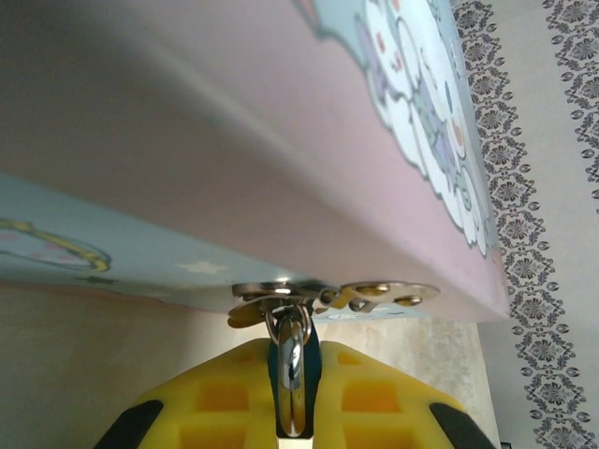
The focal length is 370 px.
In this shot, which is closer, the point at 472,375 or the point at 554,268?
the point at 472,375

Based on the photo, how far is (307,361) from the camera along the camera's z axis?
0.08 metres

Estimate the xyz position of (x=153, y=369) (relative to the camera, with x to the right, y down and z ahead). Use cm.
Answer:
(-3.5, 3.5, 9.0)

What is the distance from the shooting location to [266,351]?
0.08m

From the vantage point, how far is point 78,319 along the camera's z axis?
78 mm

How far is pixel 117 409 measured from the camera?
0.266 ft

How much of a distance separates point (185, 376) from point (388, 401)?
3.8cm

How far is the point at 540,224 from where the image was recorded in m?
0.54

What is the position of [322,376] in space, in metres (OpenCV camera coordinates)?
(0.006, 0.029, 0.072)

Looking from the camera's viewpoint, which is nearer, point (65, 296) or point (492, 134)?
point (65, 296)

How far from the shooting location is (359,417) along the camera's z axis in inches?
2.37

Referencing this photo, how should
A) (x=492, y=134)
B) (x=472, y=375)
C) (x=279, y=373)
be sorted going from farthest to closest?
1. (x=492, y=134)
2. (x=472, y=375)
3. (x=279, y=373)

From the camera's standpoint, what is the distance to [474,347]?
18.16 inches

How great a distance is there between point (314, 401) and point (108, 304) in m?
0.05

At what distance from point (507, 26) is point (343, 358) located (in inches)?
27.33

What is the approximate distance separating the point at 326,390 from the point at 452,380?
322 mm

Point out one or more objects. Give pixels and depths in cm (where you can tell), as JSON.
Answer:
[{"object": "padlock", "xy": [292, 375], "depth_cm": 6.6}, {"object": "pale-blue cartoon-dog tin", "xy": [282, 140]}]

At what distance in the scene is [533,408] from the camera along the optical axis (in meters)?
0.53
